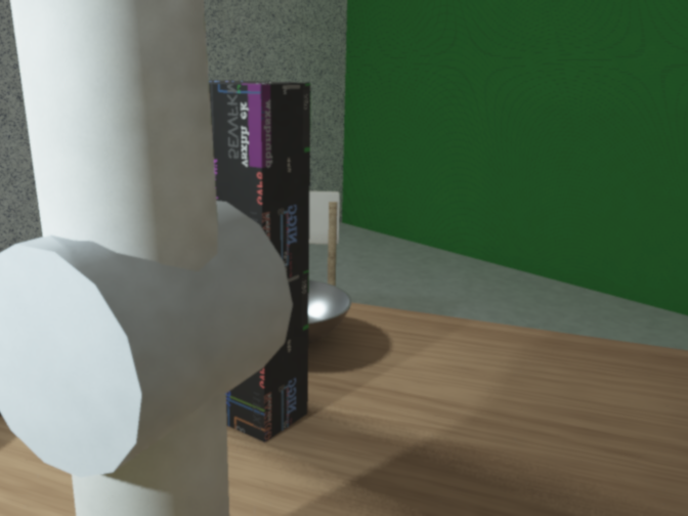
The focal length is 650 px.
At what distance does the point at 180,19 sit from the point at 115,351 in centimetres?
13.0

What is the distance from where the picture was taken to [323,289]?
0.817 m

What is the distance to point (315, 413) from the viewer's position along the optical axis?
60.2 centimetres

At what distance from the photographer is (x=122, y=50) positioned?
0.782ft

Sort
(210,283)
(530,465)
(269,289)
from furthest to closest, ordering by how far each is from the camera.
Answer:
(530,465) > (269,289) > (210,283)

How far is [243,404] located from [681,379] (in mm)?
455

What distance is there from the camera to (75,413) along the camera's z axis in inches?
10.14

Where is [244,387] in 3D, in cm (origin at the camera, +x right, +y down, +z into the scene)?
(-8.5, 11.0, 54.9)

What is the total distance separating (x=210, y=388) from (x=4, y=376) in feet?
0.294

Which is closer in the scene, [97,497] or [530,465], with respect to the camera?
[97,497]

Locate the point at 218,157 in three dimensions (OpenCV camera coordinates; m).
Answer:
(-0.098, -0.079, 0.505)

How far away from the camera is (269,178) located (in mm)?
493

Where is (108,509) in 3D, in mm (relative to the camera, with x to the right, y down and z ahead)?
(-108, 115, 291)

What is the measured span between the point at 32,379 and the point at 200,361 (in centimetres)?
7.2

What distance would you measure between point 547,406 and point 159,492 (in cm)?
43.8

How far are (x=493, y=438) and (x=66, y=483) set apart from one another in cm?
35.3

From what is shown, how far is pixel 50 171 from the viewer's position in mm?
254

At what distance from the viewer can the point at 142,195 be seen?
0.254 meters

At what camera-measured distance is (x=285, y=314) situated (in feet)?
1.071

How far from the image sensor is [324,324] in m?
0.704

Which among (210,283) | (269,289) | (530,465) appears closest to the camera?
(210,283)
